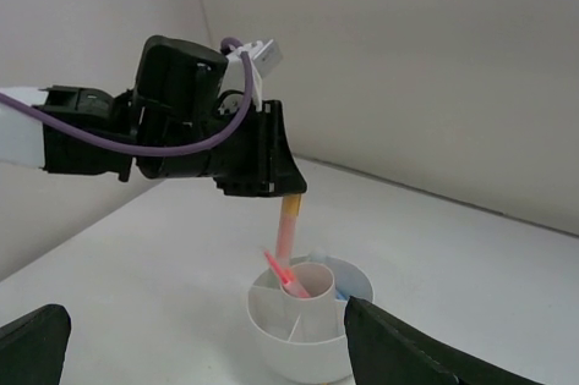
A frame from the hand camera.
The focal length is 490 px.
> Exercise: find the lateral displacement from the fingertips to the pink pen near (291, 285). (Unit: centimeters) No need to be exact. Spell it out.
eight centimetres right
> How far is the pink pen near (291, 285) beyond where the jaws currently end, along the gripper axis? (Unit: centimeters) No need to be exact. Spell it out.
twenty-four centimetres
